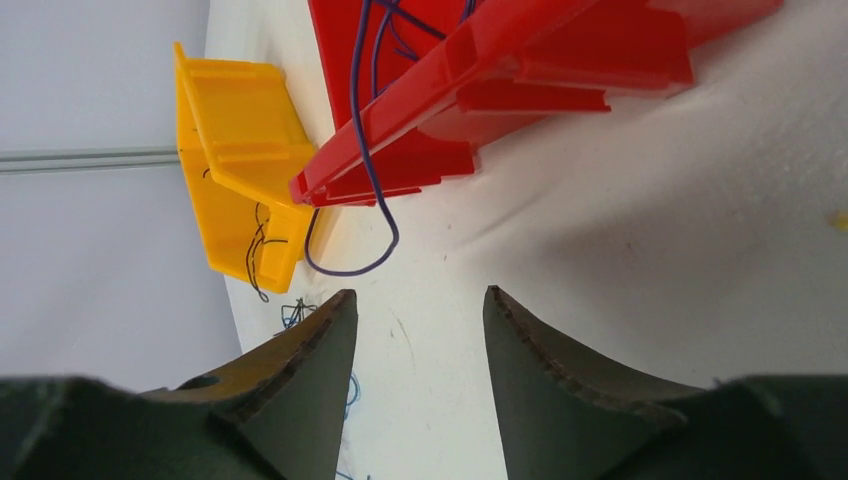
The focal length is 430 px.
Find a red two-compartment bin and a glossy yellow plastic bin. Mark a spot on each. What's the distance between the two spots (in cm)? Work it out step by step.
Red two-compartment bin: pixel (528, 64), depth ≈ 7.0 cm
Glossy yellow plastic bin: pixel (245, 149), depth ≈ 29.7 cm
Difference across the image ≈ 14.5 cm
Depth difference = 29.7 - 7.0 = 22.7 cm
Total distance = √(difference across the image² + depth difference²) = √(14.5² + 22.7²) = 26.9 cm
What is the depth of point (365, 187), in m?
0.152
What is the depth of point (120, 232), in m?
0.783
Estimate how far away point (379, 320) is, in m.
0.297
